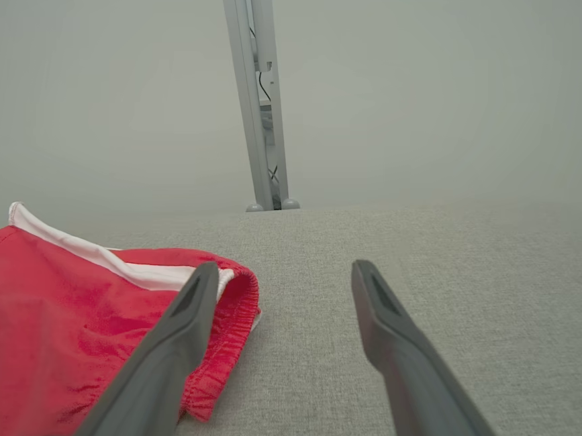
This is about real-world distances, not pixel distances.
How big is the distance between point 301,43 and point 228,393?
56.1cm

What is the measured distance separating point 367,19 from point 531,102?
13.00 inches

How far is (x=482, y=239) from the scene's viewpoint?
1.000 ft

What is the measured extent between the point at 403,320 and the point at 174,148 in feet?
2.096

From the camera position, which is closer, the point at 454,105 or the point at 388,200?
the point at 454,105

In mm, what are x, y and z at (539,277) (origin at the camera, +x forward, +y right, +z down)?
(252, 189, 45)

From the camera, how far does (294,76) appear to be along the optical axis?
1.968 feet

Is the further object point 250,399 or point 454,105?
point 454,105

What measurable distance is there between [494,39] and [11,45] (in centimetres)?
80.9

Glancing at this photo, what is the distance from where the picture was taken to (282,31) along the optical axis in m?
0.568

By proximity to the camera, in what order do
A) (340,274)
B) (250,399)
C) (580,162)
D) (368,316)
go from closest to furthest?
(368,316) → (250,399) → (340,274) → (580,162)

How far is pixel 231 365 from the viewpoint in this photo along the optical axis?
0.551ft

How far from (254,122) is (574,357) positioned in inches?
22.40

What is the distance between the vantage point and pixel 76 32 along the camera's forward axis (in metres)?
0.551

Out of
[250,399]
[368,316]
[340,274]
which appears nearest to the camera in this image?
[368,316]

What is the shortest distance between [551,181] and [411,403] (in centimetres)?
79.8

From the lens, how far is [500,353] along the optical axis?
192 millimetres

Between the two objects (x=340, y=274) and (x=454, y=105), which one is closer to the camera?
(x=340, y=274)

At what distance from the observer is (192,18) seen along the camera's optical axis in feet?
1.809

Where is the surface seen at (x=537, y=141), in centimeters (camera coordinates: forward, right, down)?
(63.8, 46.3, -14.3)

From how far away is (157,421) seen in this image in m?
0.061

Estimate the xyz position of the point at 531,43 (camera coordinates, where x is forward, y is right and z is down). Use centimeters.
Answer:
(56.3, 39.7, -28.7)

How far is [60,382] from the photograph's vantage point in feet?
0.452
